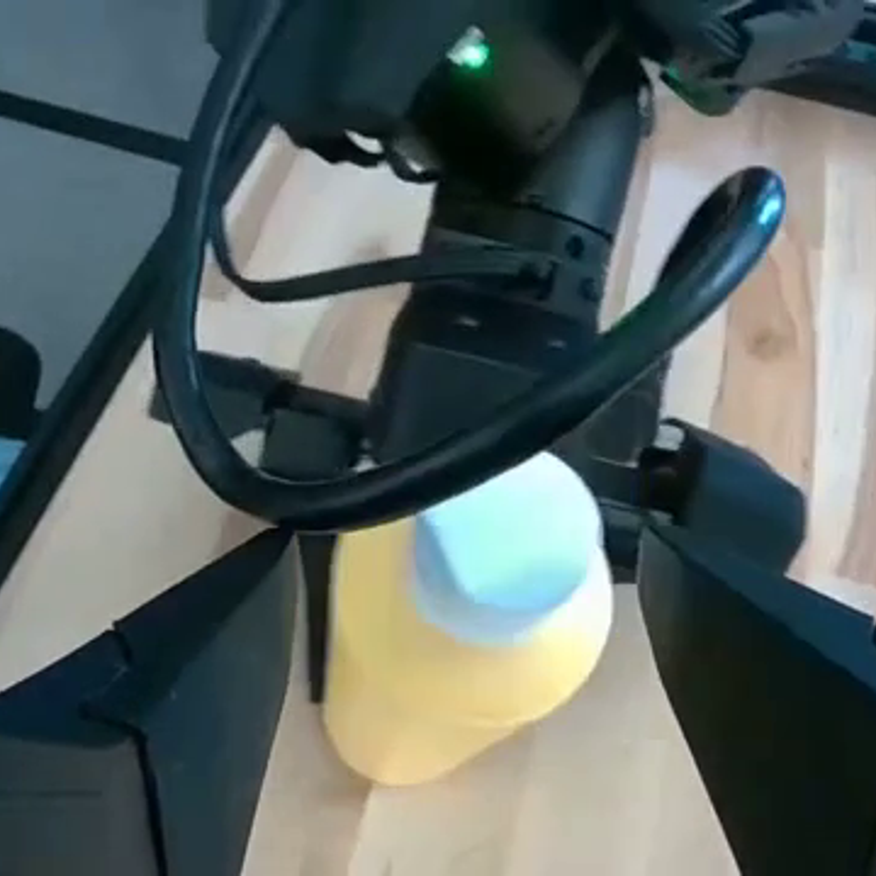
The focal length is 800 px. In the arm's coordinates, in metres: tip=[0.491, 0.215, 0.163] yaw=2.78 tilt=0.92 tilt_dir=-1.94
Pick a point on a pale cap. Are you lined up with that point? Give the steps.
Pale cap: at (495, 541)
Where the gripper would land, going straight down: (482, 594)
Error right in the image: about 0.003 m
Error up in the image: about 0.007 m
Image right, in the arm's axes = (cos(yaw), sin(yaw)) = (cos(2.78), sin(2.78)) = (-0.935, 0.354)
Image up, in the arm's axes = (-sin(yaw), cos(yaw)) = (-0.354, -0.935)
Move = error right * image right + error up * image up = 0.003 * (-0.935, 0.354) + 0.007 * (-0.354, -0.935) = (-0.005, -0.005) m
Target = tip + move = (0.491, 0.215) + (-0.005, -0.005) = (0.486, 0.210) m
Distance to move = sqrt((-0.005)^2 + (-0.005)^2) = 0.007 m
Lined up (within 0.02 m)? 0.007 < 0.02, so yes
